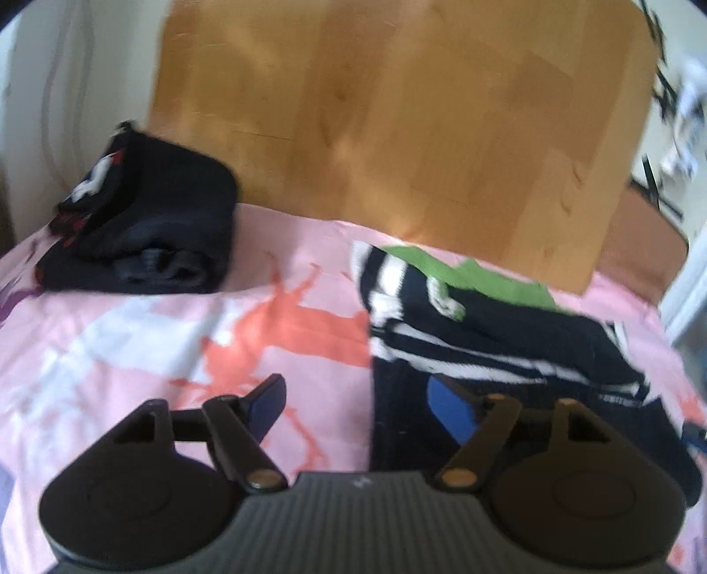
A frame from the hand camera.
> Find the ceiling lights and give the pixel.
Not in view
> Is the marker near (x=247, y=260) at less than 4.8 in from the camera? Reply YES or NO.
Not in frame
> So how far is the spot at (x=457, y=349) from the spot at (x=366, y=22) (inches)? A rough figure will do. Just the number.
16
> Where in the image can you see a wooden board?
(x=389, y=119)
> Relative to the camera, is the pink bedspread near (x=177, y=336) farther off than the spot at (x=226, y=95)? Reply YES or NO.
NO
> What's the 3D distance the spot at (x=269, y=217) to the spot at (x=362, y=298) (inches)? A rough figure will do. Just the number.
7
